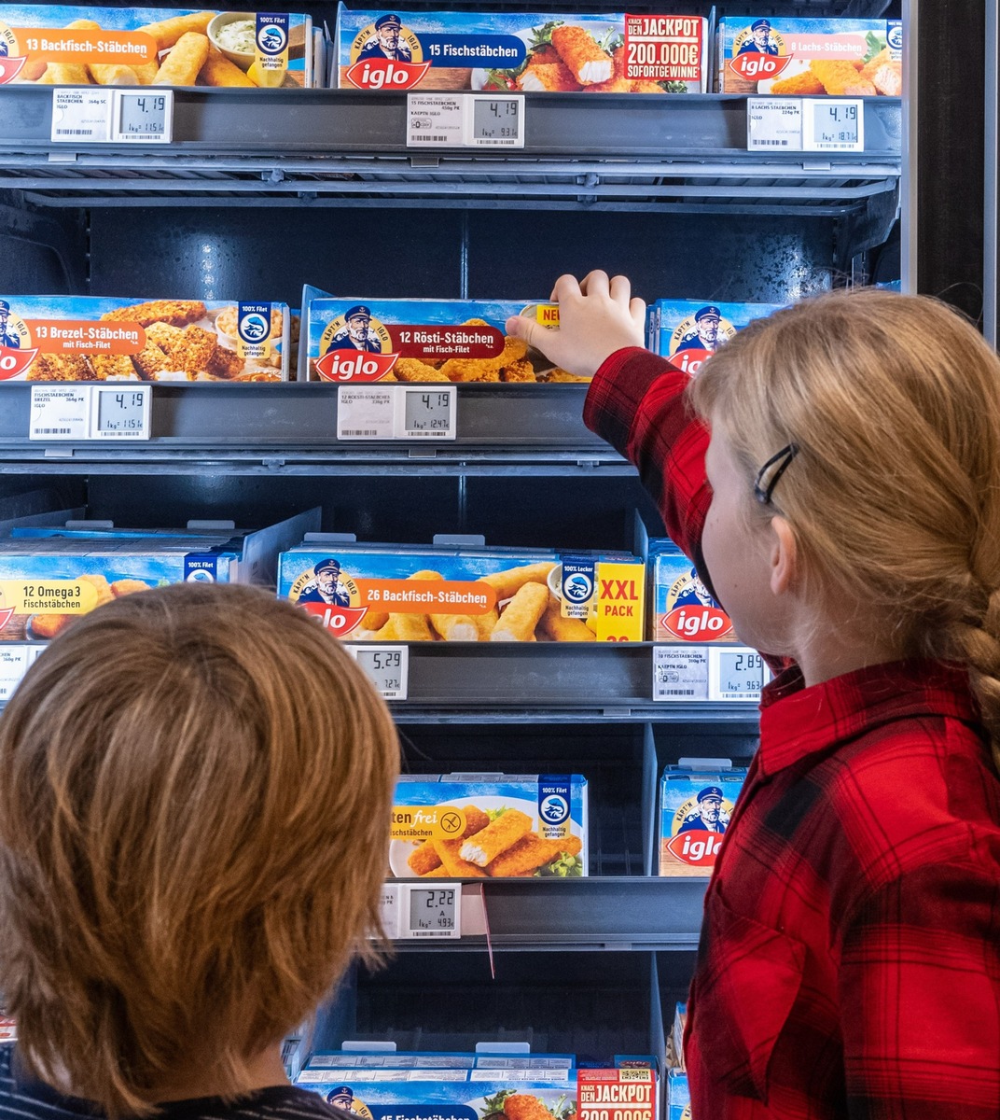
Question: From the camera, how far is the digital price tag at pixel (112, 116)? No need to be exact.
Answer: 899 millimeters.

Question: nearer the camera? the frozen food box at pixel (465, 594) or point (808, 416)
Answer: Point (808, 416).

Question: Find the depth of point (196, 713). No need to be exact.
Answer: 587 millimeters.

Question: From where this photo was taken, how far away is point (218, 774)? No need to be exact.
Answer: 584 millimeters.

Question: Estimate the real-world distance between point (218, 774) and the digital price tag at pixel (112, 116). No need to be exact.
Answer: 462 millimeters.

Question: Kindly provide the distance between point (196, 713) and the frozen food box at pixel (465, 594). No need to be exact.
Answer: 379 millimeters.

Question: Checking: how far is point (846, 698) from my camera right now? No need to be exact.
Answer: 669 millimeters.

